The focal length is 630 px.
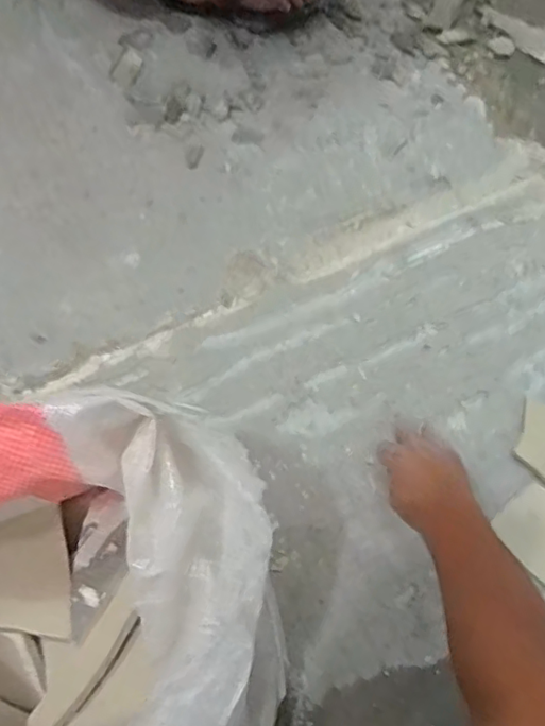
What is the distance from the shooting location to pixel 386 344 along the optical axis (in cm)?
78.3

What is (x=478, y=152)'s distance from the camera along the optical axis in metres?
0.909

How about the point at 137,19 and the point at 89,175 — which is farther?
the point at 137,19

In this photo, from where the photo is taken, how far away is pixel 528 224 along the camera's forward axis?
2.779 ft

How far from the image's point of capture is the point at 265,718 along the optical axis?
48.6 centimetres

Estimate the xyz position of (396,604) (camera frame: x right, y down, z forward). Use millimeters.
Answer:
(135, 262, 640)

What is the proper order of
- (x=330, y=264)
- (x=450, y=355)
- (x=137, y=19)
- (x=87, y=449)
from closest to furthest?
(x=87, y=449)
(x=450, y=355)
(x=330, y=264)
(x=137, y=19)

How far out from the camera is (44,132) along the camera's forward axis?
97.1cm

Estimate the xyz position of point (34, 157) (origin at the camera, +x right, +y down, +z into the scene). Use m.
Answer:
(-0.317, -0.273, 0.944)

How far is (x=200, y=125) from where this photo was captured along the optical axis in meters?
0.962

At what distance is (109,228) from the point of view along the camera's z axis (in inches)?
35.17

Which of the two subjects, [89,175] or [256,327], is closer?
[256,327]

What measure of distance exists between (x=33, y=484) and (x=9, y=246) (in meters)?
0.580

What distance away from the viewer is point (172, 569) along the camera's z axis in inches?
16.31

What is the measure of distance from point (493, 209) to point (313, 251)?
0.844 ft

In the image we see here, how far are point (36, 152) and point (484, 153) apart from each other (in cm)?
62.4

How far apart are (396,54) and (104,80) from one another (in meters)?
0.433

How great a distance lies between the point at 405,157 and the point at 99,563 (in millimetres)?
684

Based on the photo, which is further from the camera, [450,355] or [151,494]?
[450,355]

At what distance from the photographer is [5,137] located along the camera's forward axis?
38.14 inches

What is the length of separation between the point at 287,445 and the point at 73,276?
36.6 cm

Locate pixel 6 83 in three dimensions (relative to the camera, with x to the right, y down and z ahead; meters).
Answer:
(-0.377, -0.398, 1.025)

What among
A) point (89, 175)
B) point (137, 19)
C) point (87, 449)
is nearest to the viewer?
point (87, 449)
